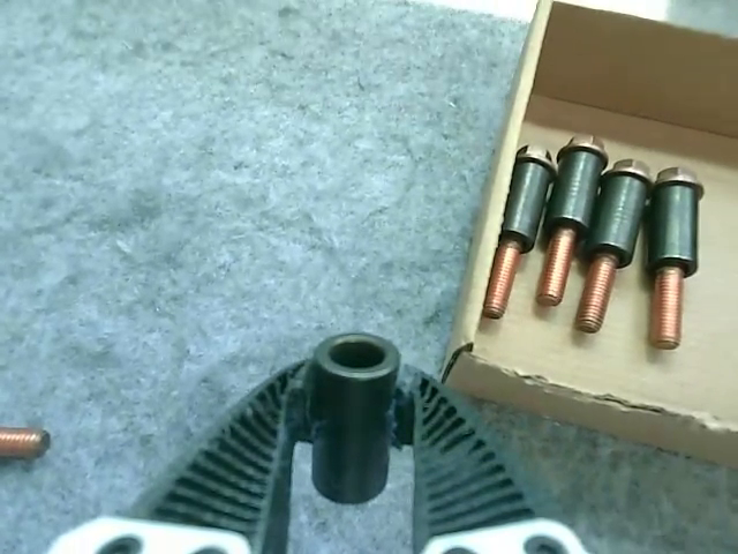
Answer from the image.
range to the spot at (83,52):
25.7 cm
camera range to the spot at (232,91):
24.9 cm
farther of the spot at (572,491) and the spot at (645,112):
The spot at (645,112)
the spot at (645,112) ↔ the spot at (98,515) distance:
27.3 cm
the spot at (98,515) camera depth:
17.0 cm
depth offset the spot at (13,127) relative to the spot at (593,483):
5.8 cm
